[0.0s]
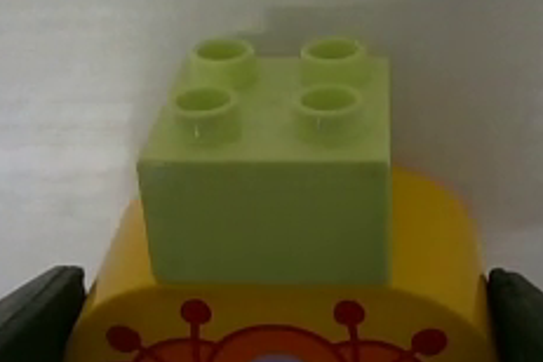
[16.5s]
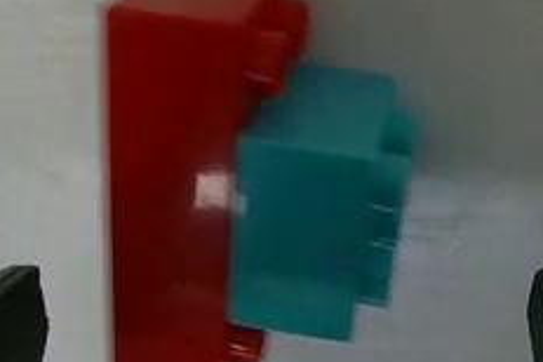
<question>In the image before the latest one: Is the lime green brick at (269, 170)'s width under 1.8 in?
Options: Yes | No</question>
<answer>Yes</answer>
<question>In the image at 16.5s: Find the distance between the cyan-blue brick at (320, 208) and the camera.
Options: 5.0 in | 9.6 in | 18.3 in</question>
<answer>5.0 in</answer>
